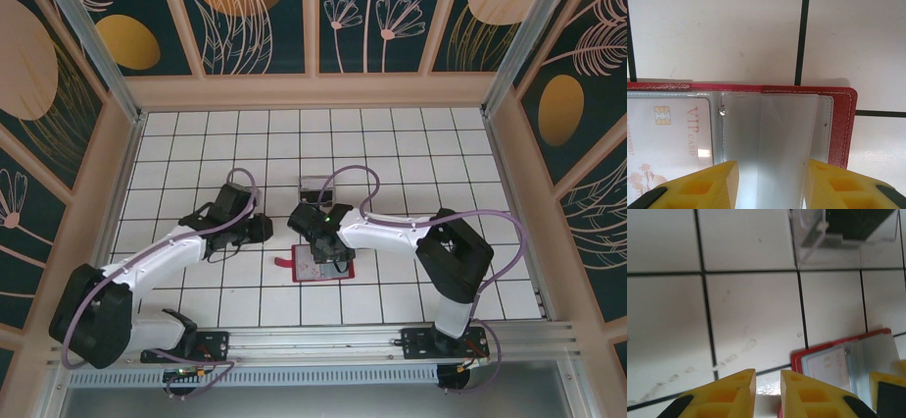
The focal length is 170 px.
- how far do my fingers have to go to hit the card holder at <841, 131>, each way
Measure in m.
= right: 0.045, up: 0.010, forward: 0.022
